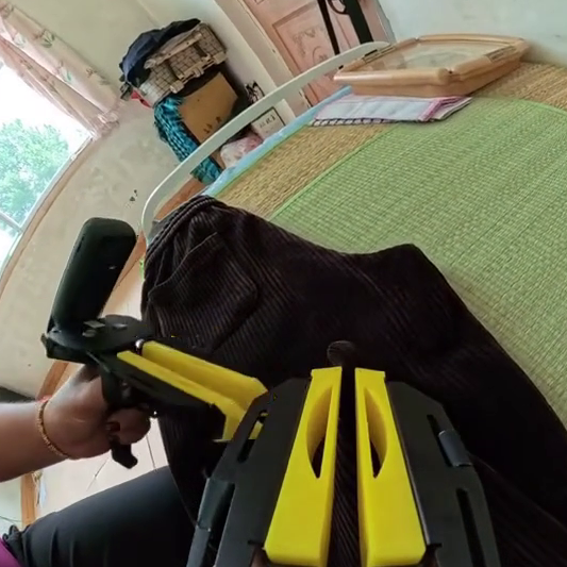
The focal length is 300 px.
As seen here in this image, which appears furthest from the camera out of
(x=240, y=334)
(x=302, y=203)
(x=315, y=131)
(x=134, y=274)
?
(x=134, y=274)

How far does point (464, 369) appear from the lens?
19.7 centimetres

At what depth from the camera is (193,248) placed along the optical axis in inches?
19.01

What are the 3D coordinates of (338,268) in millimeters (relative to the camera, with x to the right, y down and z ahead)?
(60, -18, 337)

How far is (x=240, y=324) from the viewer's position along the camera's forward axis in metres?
0.376

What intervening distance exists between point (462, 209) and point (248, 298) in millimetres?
293

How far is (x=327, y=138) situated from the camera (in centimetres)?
67.8

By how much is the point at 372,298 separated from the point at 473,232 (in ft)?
0.505

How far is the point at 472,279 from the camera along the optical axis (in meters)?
0.276

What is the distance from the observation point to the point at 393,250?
0.311 meters

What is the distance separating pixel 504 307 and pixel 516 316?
1.5cm

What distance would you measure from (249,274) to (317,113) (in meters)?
0.612

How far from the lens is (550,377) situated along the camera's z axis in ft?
0.580

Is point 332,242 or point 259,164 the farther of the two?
point 259,164

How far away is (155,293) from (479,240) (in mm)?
464

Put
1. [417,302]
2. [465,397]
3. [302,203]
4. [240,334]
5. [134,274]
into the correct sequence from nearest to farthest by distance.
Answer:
1. [465,397]
2. [417,302]
3. [240,334]
4. [302,203]
5. [134,274]

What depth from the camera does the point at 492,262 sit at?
27.6 cm

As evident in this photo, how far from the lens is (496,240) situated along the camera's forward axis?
288 millimetres

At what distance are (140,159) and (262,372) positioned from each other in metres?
2.977

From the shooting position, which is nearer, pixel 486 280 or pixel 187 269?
pixel 486 280

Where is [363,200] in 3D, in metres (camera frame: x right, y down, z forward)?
(0.115, -0.130, 0.454)

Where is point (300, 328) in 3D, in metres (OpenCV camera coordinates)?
(0.018, 0.048, 0.329)

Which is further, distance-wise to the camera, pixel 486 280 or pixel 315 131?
pixel 315 131
